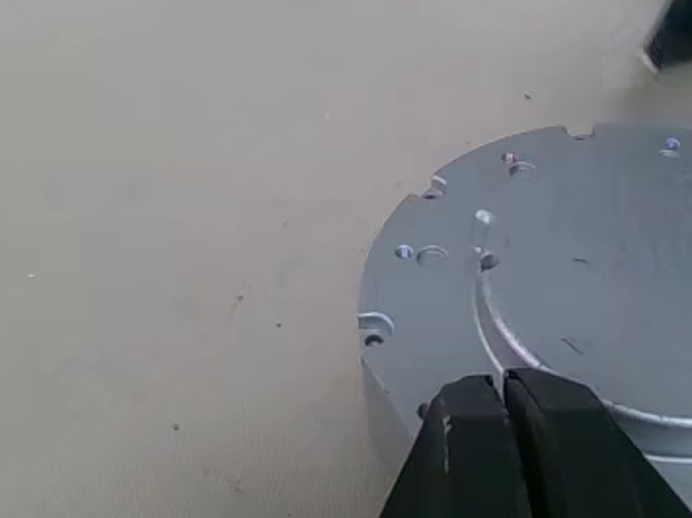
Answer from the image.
<question>Estimate the distance between the camera and pixel (106, 285). Give it in cm.</question>
<answer>18 cm.</answer>
<question>Which is farther from the spot the photo was taken from, pixel (576, 94) or pixel (98, 322)?</question>
<answer>Pixel (576, 94).</answer>
<question>Depth comparison between pixel (525, 121) and pixel (653, 310): which is farther?</question>
<answer>Pixel (525, 121).</answer>
<question>I'd like the distance from the camera to pixel (455, 283). Give it in cm.</question>
<answer>13 cm.</answer>
<question>What's the z-distance of pixel (599, 513) from the camera? Give it in cm.</question>
<answer>6 cm.</answer>
<question>Measure the straight-line distance from pixel (455, 283) to pixel (599, 513). Give it in cm.</question>
<answer>6 cm.</answer>
